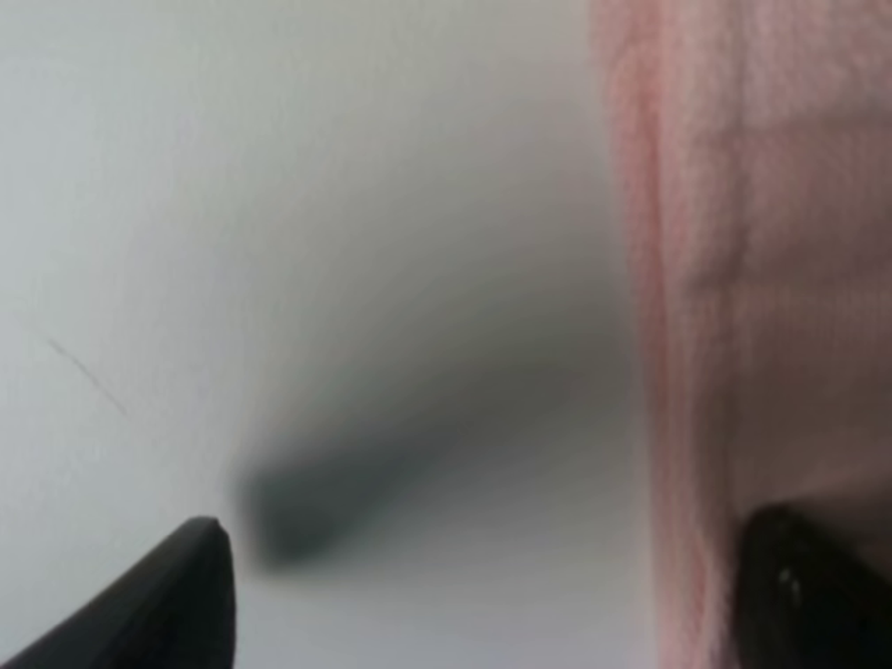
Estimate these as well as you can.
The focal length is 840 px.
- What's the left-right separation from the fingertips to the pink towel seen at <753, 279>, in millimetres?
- 32 millimetres to the right
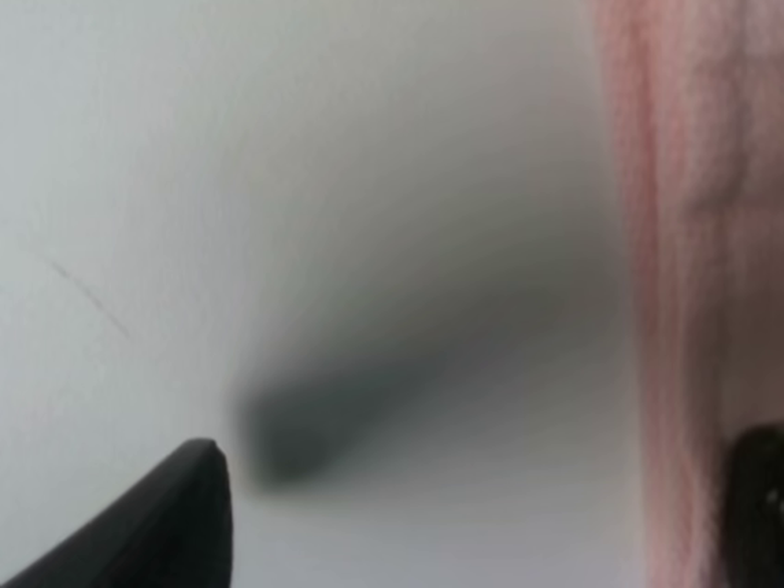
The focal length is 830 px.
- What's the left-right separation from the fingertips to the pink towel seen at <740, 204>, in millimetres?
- 32 millimetres to the right
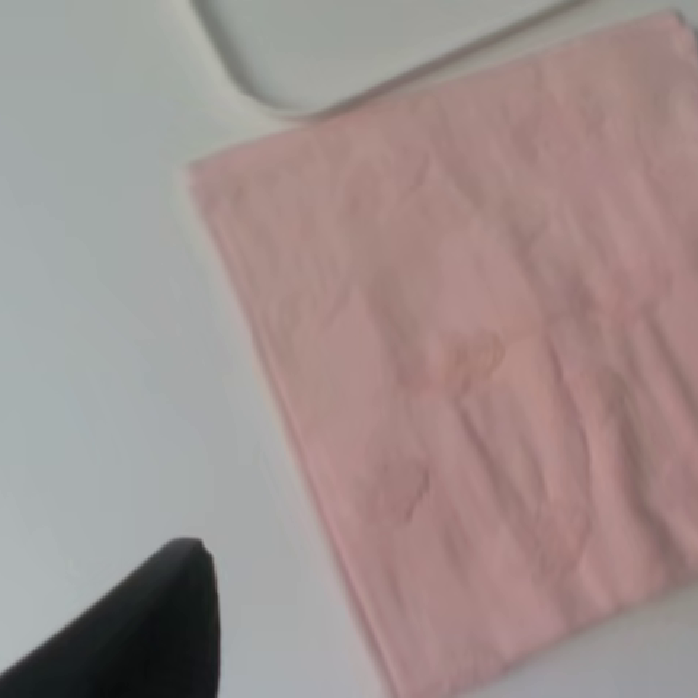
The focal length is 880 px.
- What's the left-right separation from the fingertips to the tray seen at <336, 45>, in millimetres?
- 52 millimetres to the left
